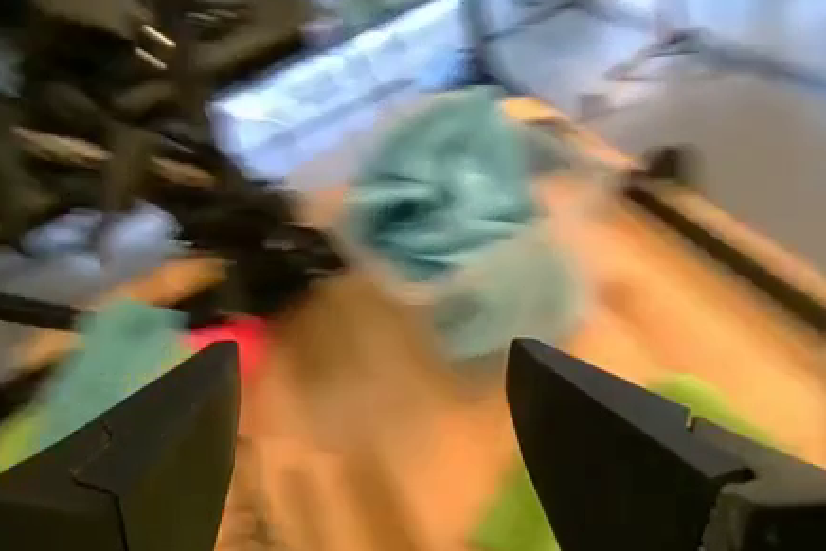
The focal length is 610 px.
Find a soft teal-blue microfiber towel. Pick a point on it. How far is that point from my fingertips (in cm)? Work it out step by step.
Where the fingertips would meet: pixel (383, 363), depth ≈ 10.9 cm
Soft teal-blue microfiber towel: pixel (440, 201), depth ≈ 49.0 cm
Forward = object depth - fingertip depth = 49.0 - 10.9 = 38.1 cm
Right of the fingertips ≈ 8.2 cm
Down from the fingertips ≈ -6.5 cm
Distance = √(forward² + right² + down²) = √(38.1² + 8.2² + (-6.5)²) = 39.5 cm
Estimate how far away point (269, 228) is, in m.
0.666
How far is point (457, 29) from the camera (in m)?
3.245
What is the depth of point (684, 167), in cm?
61.0
